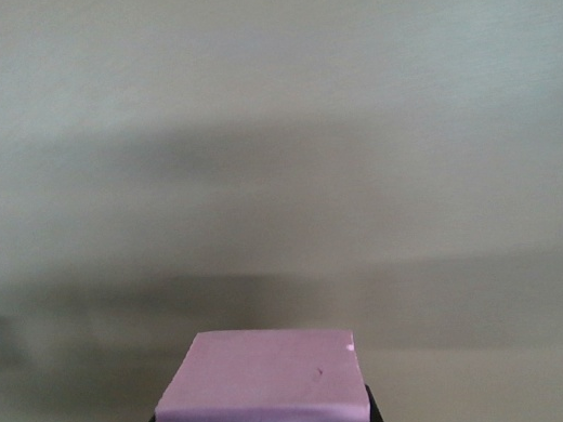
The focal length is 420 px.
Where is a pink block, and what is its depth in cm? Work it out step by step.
Pixel: (261, 413)
Edges: (156, 418), (368, 418)
Span in pixels = 368 − 156 = 212 px
Physical span ≈ 6.2 cm
Depth = focal length × physical span / span in pixels = 420 × 6.2 / 212 = 12.3 cm
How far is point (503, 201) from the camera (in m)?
0.24
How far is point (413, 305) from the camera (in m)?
0.27
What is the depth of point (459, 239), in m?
0.25
